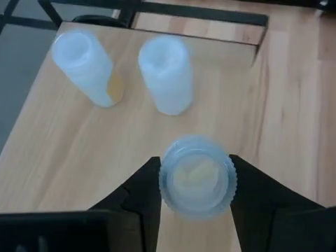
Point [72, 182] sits 17.8 centimetres from the camera.
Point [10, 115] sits 127.0 centimetres from the camera.
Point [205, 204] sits 8.7 centimetres from the camera.
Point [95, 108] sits 19.7 centimetres from the camera.
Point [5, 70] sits 136.9 centimetres from the camera.
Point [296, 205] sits 6.0 centimetres from the camera.
